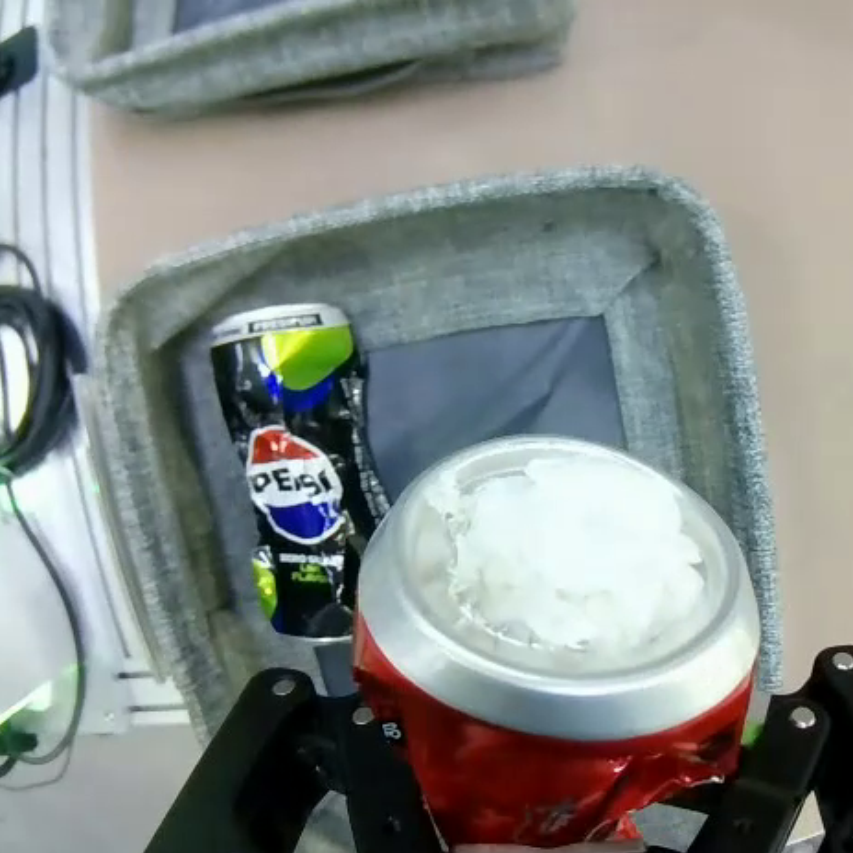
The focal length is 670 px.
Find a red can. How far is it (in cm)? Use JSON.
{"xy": [535, 745], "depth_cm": 8.8}
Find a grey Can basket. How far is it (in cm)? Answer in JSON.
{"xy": [155, 56], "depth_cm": 18.5}
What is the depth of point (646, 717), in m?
0.085
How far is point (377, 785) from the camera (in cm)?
8.4
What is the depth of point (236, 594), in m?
0.273
